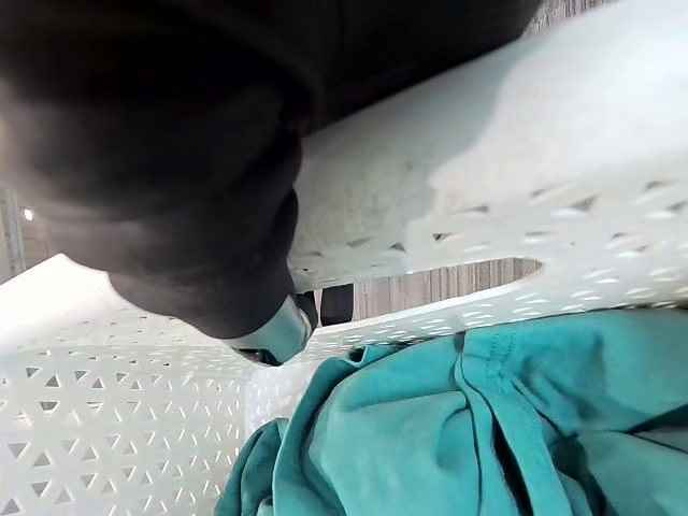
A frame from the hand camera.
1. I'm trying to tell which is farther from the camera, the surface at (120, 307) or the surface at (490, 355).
the surface at (490, 355)
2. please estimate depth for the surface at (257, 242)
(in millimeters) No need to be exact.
61 mm
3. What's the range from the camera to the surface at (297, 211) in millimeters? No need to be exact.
68 mm
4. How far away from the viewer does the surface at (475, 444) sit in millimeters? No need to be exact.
121 mm
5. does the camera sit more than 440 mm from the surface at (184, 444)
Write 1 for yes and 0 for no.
0
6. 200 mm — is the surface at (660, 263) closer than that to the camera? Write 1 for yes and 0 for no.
1
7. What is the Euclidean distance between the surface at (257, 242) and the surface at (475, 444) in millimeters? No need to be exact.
114 mm
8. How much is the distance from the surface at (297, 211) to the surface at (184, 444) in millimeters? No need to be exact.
230 mm
